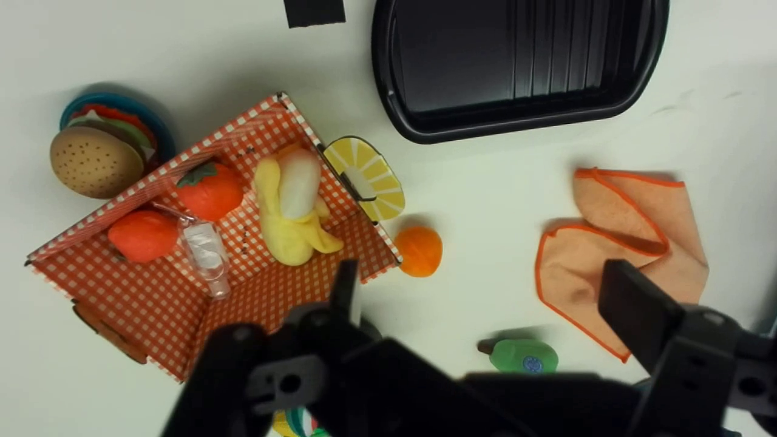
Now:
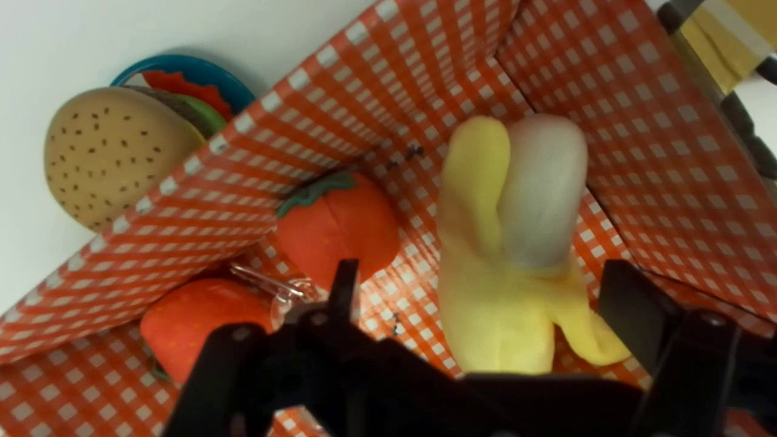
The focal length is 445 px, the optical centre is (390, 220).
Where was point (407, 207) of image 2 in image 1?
[248, 176]
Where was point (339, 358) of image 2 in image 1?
on the gripper
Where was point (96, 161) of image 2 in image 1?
[84, 167]
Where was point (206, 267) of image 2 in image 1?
[140, 205]
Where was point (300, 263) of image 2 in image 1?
[190, 207]
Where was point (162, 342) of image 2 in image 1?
[122, 244]
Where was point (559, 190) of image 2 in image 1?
[302, 189]
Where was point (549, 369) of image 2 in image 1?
[309, 255]
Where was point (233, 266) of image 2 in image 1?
[153, 203]
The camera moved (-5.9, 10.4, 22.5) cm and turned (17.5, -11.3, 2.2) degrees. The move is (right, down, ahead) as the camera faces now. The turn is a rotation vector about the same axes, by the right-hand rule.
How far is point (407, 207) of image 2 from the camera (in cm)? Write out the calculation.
Match in image 1: (248, 176)
Lens distortion: small
With the camera's turn undone = (248, 176) rotated by (-17.5, 11.3, -2.2) degrees = (340, 317)
Disparity in y = 317 - 207 = 110 px
Pixels from centre = 317 - 220 = 97 px
Depth = (focal length · move down - pixels from centre · move ahead) / disparity = (445 · 10.4 - 97 · 22.5) / 110 = (4628 - 2182.5) / 110 = 2445.5 / 110 = 22.2 cm
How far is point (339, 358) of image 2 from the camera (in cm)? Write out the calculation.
Match in image 1: it moves with the camera, so can't triangulate
Depth by eye ≈ 9.6 cm
